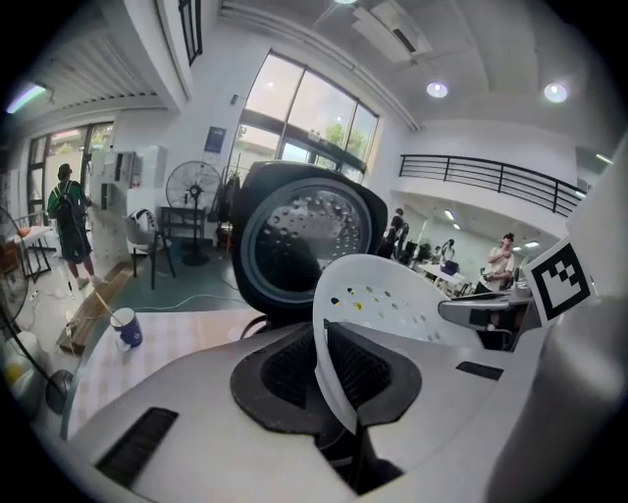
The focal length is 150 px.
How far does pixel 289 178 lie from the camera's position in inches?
6.66

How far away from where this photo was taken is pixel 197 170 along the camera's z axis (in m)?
1.894

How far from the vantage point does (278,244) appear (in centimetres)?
21.7

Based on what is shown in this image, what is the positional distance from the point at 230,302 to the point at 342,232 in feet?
5.376

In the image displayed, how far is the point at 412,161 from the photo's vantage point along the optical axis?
3.925 meters

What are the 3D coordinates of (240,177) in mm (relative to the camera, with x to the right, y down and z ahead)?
(-1402, -1330, 2339)

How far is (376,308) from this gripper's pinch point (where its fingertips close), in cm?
6.4

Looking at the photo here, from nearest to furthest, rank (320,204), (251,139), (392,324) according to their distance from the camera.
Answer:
(392,324) < (320,204) < (251,139)

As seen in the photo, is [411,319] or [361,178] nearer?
[411,319]

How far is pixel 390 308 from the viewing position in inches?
5.82

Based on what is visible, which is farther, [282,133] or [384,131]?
[384,131]

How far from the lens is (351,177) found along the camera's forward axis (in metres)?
3.935

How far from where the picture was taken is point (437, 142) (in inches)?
125.01

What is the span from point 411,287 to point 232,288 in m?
1.924

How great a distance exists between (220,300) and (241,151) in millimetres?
2640

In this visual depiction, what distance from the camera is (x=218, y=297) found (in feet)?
4.664

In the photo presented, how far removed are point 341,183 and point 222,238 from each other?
2.760 meters

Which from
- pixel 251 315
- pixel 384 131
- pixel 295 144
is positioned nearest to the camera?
pixel 251 315

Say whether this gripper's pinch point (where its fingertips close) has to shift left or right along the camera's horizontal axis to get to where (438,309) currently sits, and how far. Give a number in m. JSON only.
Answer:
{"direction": "right", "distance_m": 0.174}

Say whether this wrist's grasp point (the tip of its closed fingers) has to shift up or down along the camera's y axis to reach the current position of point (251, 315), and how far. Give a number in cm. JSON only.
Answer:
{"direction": "down", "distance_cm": 17.4}

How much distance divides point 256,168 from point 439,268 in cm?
279.7

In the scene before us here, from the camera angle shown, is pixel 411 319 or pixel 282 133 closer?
pixel 411 319

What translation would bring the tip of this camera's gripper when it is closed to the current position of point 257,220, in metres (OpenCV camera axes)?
(-0.087, -0.093, 0.072)

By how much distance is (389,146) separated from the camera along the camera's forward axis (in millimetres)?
3808

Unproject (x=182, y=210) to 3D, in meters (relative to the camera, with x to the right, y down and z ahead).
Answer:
(-2.264, -0.671, 1.907)

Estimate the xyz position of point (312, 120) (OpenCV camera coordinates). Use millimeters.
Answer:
(-149, -2985, 2751)

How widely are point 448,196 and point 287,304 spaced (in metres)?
4.774
